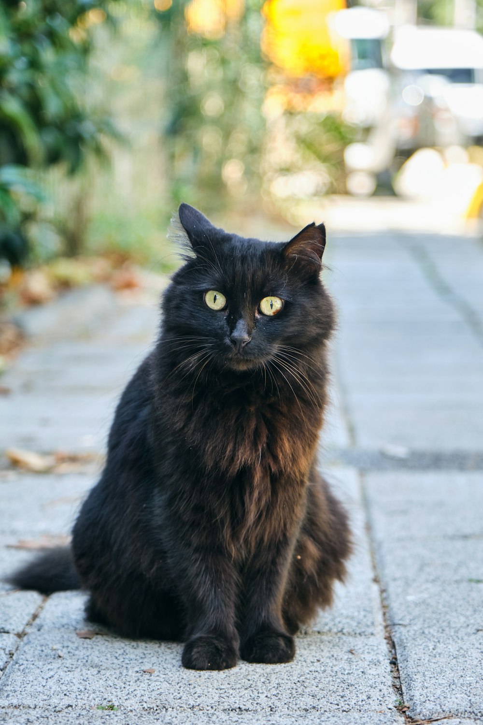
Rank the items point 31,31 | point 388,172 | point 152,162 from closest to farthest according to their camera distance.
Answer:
point 31,31, point 152,162, point 388,172

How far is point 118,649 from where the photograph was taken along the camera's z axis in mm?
2191

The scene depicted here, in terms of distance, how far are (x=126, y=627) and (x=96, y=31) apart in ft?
22.3

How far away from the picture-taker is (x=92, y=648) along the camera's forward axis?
2.19 meters

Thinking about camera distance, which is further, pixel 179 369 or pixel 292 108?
pixel 292 108

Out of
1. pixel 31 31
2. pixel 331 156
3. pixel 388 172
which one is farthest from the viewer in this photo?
pixel 388 172

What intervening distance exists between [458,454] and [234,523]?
205cm

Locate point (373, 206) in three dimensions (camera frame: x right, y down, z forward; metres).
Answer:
(2.11, -2.50, 13.42)

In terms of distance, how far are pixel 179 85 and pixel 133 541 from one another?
7755 millimetres

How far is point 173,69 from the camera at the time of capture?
29.9ft

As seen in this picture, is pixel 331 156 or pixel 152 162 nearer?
pixel 152 162

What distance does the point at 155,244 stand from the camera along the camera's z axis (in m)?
8.08

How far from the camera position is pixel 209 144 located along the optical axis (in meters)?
9.77

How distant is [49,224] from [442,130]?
35.5ft

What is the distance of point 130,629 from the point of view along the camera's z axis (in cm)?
228

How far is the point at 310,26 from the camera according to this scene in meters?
11.5

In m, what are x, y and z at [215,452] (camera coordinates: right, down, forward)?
(-0.06, 0.22, 2.06)

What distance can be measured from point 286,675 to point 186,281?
101cm

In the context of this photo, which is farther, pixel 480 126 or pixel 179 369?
pixel 480 126

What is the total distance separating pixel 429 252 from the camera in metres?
9.22

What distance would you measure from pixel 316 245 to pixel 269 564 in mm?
837

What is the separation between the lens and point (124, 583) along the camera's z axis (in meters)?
2.25

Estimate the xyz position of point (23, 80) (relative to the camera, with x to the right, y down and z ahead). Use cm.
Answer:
(-133, -172, 514)
